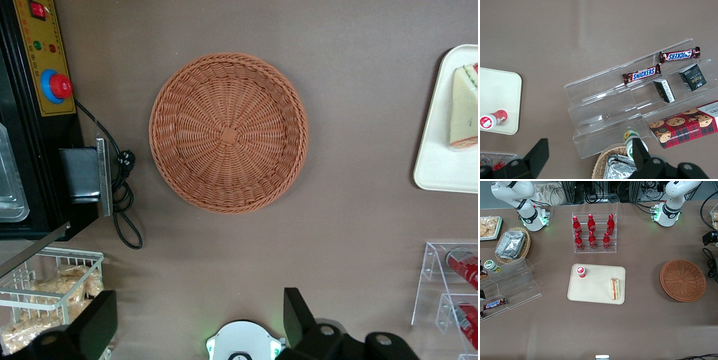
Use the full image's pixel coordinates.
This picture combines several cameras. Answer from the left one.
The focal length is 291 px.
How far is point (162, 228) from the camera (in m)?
0.652
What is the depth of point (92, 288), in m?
0.656
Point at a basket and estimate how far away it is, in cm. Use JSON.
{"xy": [229, 132], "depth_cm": 56.2}
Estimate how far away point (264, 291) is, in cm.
68.3
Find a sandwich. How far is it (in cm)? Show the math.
Position in the image: (464, 109)
Edge pixels: (464, 65), (464, 147)
Span in pixels = 147 − 65 = 82 px
Physical span ≈ 14.5 cm
Distance = focal length × physical span ÷ span in pixels = 291 × 14.5 ÷ 82 = 51.5 cm
